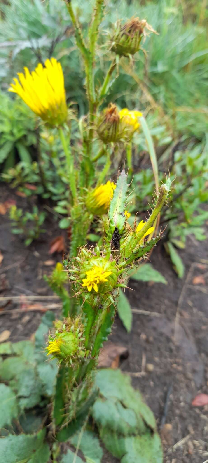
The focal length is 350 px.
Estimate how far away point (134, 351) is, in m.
0.350
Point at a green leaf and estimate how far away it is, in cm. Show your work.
Location: (150, 149)
Edge pixels: (142, 116), (157, 189)
Span in pixels = √((157 - 142)² + (189 - 116)²) = 75 px
Actual span ≈ 6.1 cm
Depth = focal length × actual span / span in pixels = 350 × 6.1 / 75 = 28.5 cm
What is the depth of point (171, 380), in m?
0.337
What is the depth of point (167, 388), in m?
0.330
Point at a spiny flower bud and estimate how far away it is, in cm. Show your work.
Location: (94, 276)
Edge pixels: (84, 247), (102, 305)
Span in pixels = √((102 - 84)² + (305 - 247)²) = 61 px
Actual span ≈ 2.7 cm
Depth = focal length × actual span / span in pixels = 350 × 2.7 / 61 = 15.5 cm
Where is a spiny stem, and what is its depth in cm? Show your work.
Location: (68, 162)
Edge pixels: (60, 127), (75, 197)
Span in pixels = √((75 - 60)² + (197 - 127)²) = 72 px
Actual span ≈ 5.2 cm
Depth = focal length × actual span / span in pixels = 350 × 5.2 / 72 = 25.3 cm
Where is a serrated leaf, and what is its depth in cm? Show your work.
Location: (124, 394)
Edge pixels: (98, 371), (155, 423)
Span in pixels = √((155 - 98)² + (423 - 371)²) = 77 px
Actual span ≈ 6.3 cm
Depth = focal length × actual span / span in pixels = 350 × 6.3 / 77 = 28.6 cm
